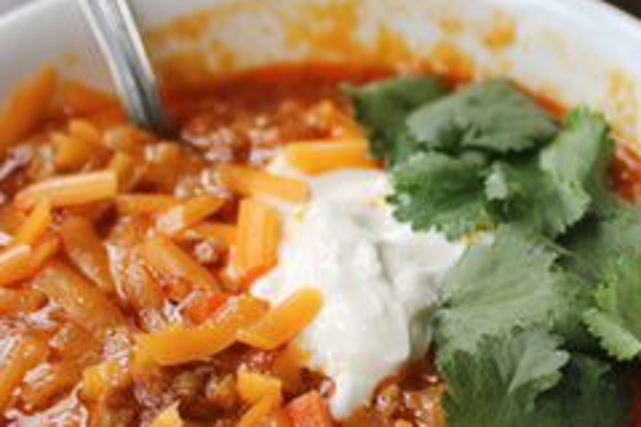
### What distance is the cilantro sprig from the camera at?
Around 0.338 m.

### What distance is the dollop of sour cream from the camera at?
Around 0.349 m.

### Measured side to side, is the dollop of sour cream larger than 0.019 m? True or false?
true

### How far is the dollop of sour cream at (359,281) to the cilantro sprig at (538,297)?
Approximately 0.033 m.

